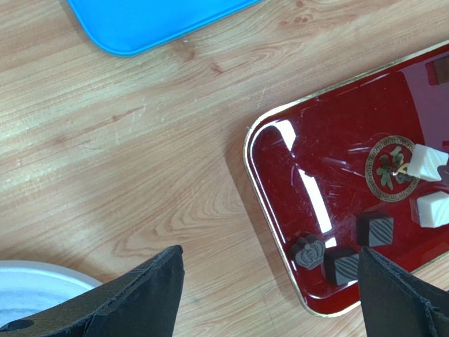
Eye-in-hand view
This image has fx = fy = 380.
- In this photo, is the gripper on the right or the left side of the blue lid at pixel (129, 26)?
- right
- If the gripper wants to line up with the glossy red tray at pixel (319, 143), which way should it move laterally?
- right
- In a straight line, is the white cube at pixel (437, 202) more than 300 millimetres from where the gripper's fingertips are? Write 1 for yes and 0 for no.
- 0
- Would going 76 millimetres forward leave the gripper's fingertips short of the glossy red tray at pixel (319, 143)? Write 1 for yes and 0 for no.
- 1
